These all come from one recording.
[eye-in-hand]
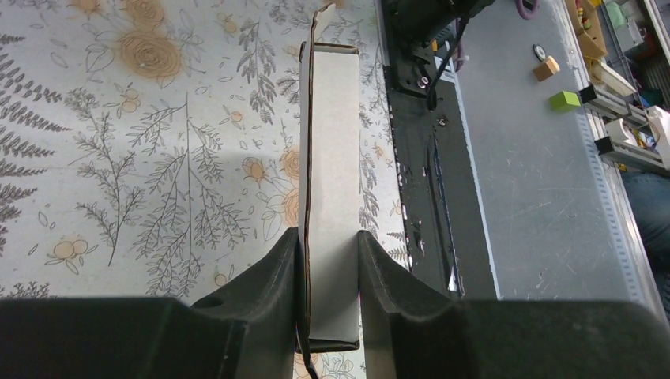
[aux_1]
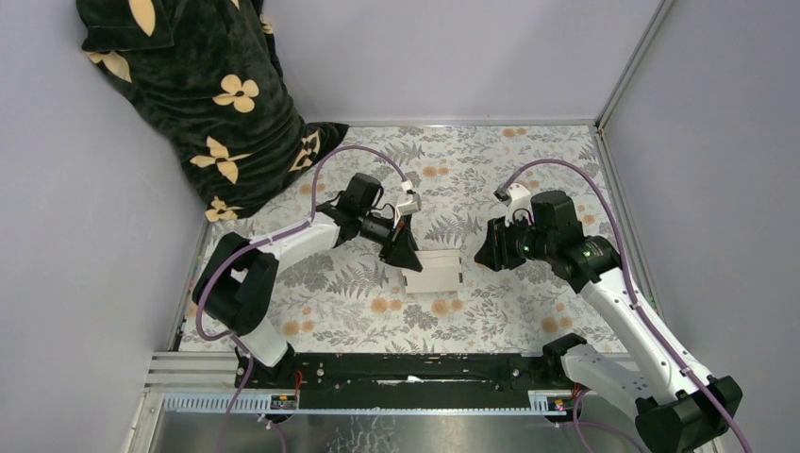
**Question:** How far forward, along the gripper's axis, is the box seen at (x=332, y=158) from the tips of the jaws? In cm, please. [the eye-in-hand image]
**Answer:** 2.2 centimeters

